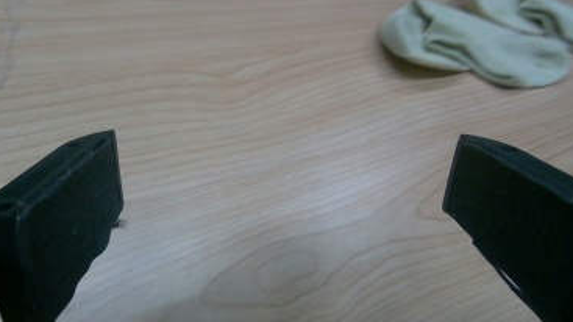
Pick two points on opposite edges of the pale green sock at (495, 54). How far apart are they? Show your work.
Physical span ≈ 12.8 cm
Edge pixels: (387, 20), (561, 76)
Span in the image = √((561 - 387)² + (76 - 20)²) = 183 px
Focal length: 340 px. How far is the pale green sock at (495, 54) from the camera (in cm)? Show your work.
Depth = focal length · physical span / span in the image = 340 · 12.8 / 183 = 23.8 cm
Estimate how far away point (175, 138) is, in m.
0.17
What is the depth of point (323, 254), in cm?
13.2
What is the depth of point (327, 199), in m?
0.15
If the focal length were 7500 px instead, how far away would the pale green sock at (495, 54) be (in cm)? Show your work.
Depth = focal length · physical span / span in the image = 7500 · 12.8 / 183 = 524.6 cm
